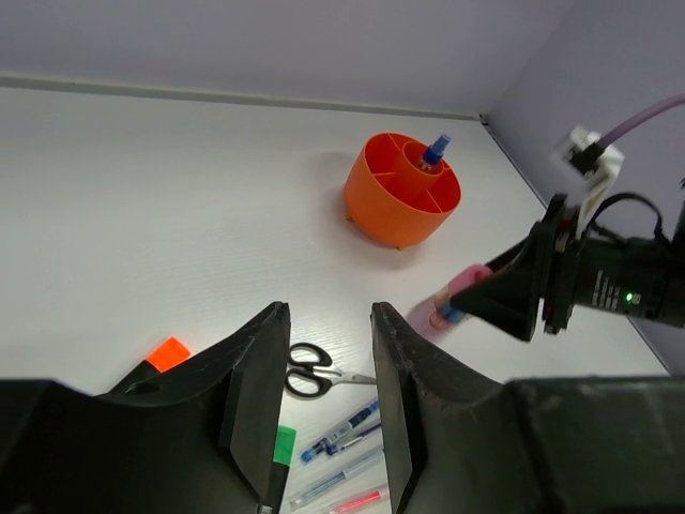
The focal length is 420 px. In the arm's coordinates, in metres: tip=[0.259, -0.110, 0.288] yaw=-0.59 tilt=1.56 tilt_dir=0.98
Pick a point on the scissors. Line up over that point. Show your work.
Scissors: at (307, 369)
Where the gripper would land: (214, 471)
Offset right in the image ≈ 0.078 m
Offset up in the image ≈ 0.105 m
Image right, in the arm's axes = (cos(yaw), sin(yaw)) = (cos(-0.59), sin(-0.59)) = (0.831, -0.556)
Image up, in the arm's axes = (-sin(yaw), cos(yaw)) = (0.556, 0.831)
Move = offset right × image right + offset up × image up = 0.078 × (0.831, -0.556) + 0.105 × (0.556, 0.831) = (0.123, 0.044) m
New position = tip + move = (0.259, -0.110) + (0.123, 0.044) = (0.382, -0.066) m
Distance to move = √(0.123² + 0.044²) = 0.131 m
Lined up to begin with (within 0.02 m)? 0.131 ≥ 0.02, so no
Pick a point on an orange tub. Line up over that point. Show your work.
Orange tub: at (398, 202)
Where the gripper would land: (214, 471)
Offset right in the image ≈ 0.154 m
Offset up in the image ≈ 0.298 m
Image right, in the arm's axes = (cos(yaw), sin(yaw)) = (cos(-0.59), sin(-0.59)) = (0.831, -0.556)
Image up, in the arm's axes = (-sin(yaw), cos(yaw)) = (0.556, 0.831)
Move = offset right × image right + offset up × image up = 0.154 × (0.831, -0.556) + 0.298 × (0.556, 0.831) = (0.294, 0.162) m
New position = tip + move = (0.259, -0.110) + (0.294, 0.162) = (0.553, 0.052) m
Distance to move = √(0.294² + 0.162²) = 0.336 m
Lined up to begin with (within 0.02 m)? 0.336 ≥ 0.02, so no
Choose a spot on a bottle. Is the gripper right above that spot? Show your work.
Bottle: at (434, 152)
Where the gripper would land: (214, 471)
Offset right in the image ≈ 0.186 m
Offset up in the image ≈ 0.358 m
Image right, in the arm's axes = (cos(yaw), sin(yaw)) = (cos(-0.59), sin(-0.59)) = (0.831, -0.556)
Image up, in the arm's axes = (-sin(yaw), cos(yaw)) = (0.556, 0.831)
Move = offset right × image right + offset up × image up = 0.186 × (0.831, -0.556) + 0.358 × (0.556, 0.831) = (0.354, 0.194) m
New position = tip + move = (0.259, -0.110) + (0.354, 0.194) = (0.613, 0.084) m
Distance to move = √(0.354² + 0.194²) = 0.404 m
Lined up (within 0.02 m)? 0.404 ≥ 0.02, so no
